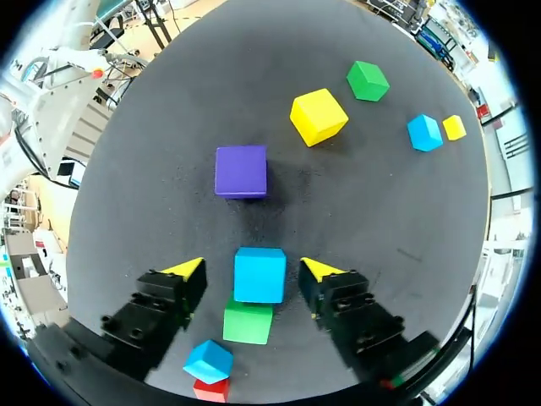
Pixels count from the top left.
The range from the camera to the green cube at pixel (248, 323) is 9.1 centimeters.
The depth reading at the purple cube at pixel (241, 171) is 10.1 centimeters.
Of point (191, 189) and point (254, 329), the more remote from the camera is point (191, 189).
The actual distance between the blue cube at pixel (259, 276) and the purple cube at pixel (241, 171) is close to 6.1 centimeters.
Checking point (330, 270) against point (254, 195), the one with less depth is point (330, 270).
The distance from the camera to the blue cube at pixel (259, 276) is 9.4 centimeters.
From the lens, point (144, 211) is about 13.0 centimeters away.
